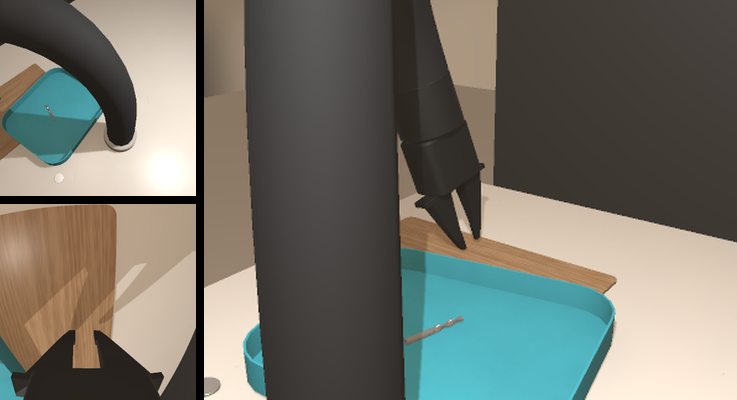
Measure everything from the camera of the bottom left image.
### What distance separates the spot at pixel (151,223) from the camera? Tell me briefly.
Close to 14 centimeters.

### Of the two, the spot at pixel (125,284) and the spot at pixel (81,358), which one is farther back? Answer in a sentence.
The more distant is the spot at pixel (81,358).

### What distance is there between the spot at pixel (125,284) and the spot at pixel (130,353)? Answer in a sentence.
The distance is about 11 centimeters.

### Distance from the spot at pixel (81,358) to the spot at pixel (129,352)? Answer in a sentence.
I'd say 7 centimeters.

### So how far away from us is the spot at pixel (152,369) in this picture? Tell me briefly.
Estimated at 28 centimeters.

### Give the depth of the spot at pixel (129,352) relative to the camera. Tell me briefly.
22 centimeters.

